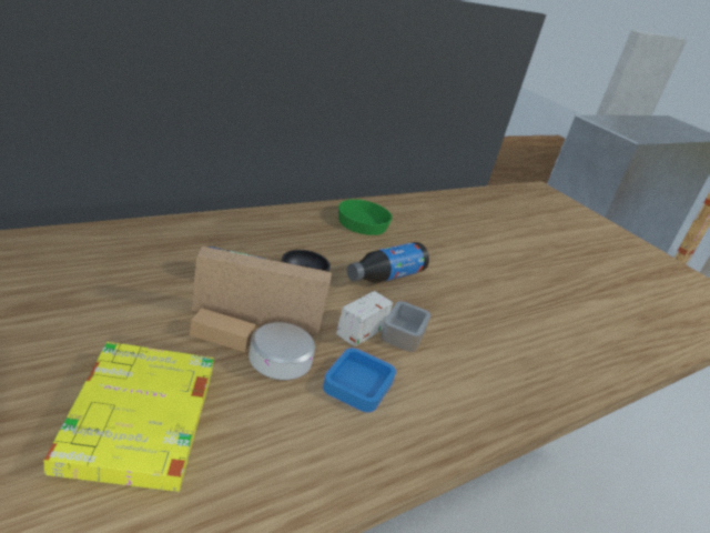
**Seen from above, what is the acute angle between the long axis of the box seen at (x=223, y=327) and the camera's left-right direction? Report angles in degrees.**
12

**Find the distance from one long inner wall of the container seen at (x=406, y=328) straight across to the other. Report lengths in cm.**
4

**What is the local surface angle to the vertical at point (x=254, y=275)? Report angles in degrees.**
0

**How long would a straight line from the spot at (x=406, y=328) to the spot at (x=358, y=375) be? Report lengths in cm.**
15

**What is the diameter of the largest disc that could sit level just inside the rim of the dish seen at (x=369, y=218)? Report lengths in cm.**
11

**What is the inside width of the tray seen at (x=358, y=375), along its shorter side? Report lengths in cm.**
6

